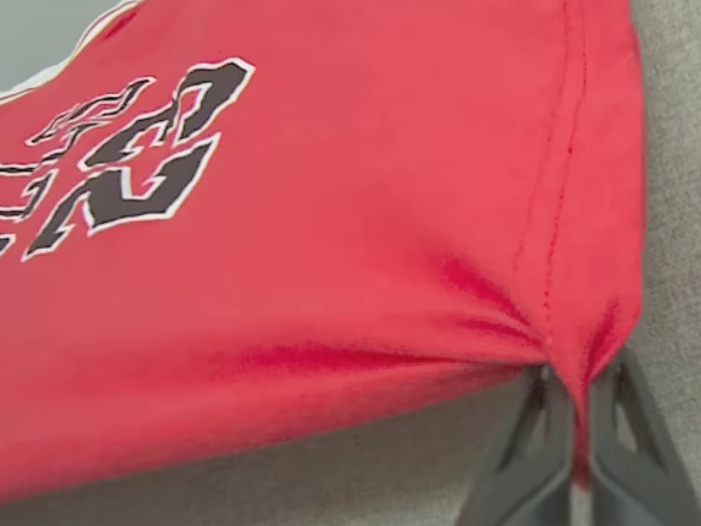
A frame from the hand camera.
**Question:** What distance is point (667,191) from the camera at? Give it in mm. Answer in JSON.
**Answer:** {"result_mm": 151}

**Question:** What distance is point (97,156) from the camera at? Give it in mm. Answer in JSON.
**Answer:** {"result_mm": 305}

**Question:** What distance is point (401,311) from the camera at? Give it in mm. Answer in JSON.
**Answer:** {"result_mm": 157}

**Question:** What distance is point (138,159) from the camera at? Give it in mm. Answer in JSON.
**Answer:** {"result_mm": 282}

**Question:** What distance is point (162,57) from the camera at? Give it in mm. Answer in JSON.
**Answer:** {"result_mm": 342}

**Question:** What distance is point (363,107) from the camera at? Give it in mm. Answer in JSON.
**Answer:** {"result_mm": 217}

